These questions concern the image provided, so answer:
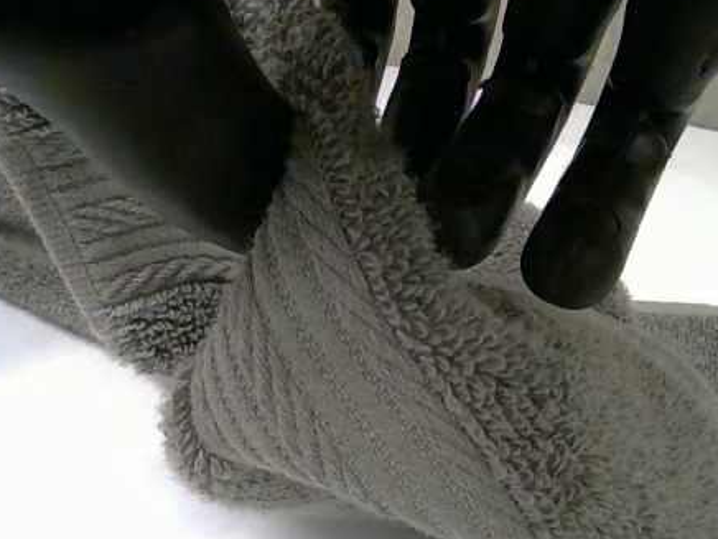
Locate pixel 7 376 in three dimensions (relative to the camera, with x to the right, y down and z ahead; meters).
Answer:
(-0.151, 0.046, 0.277)

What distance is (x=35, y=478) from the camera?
231 mm

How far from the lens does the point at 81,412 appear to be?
257 millimetres

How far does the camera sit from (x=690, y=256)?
1.277 feet

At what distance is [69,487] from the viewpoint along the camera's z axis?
0.227 m

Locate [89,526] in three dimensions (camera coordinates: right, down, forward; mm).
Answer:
(-91, 87, 214)

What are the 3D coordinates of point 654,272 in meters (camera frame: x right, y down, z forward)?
(0.171, 0.002, 0.371)

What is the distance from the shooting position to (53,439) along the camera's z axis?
9.69 inches

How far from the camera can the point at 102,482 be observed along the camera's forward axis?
0.229 m

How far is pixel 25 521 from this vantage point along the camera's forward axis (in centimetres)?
21.6

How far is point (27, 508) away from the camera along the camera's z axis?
0.724 ft

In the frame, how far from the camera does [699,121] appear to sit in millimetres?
632
